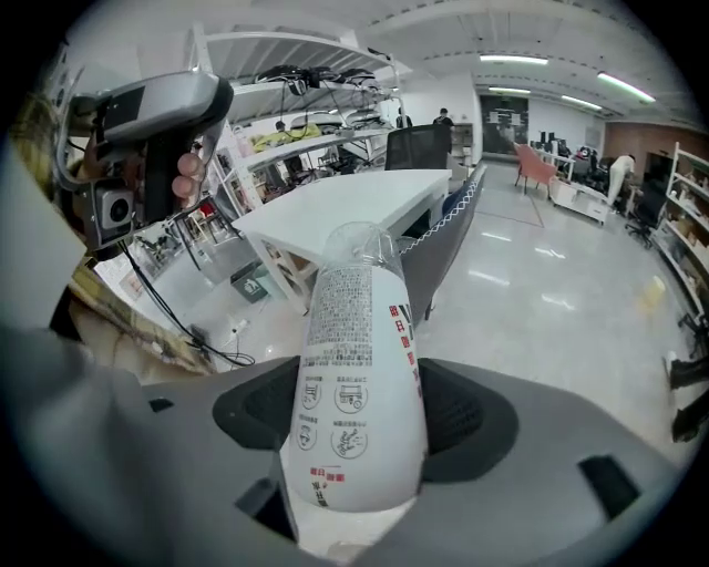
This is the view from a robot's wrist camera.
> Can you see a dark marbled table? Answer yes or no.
No.
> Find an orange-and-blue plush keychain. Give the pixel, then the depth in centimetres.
I don't see an orange-and-blue plush keychain.
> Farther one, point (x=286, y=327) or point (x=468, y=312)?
Point (x=286, y=327).
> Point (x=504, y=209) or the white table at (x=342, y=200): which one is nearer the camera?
The white table at (x=342, y=200).
